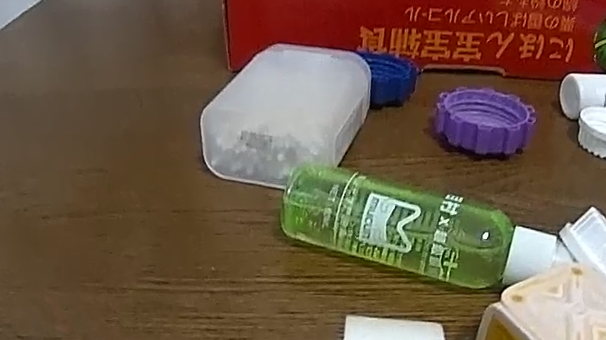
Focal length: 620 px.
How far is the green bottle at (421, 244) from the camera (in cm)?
23.7
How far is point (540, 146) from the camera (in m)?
0.335
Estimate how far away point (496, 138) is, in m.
0.310
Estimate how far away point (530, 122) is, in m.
0.315
